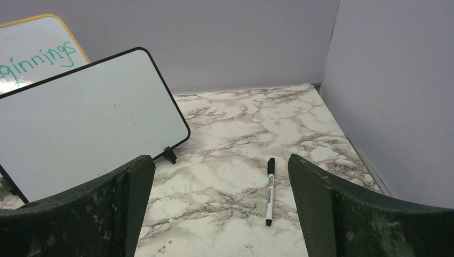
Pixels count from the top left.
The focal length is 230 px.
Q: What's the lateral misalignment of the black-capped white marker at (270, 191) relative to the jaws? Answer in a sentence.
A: To line the gripper up with the black-capped white marker at (270, 191), it needs to move 3.1in to the right.
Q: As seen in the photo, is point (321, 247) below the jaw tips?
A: Yes.
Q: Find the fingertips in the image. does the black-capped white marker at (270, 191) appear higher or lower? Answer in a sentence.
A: In the image, the black-capped white marker at (270, 191) appears lower than the fingertips.
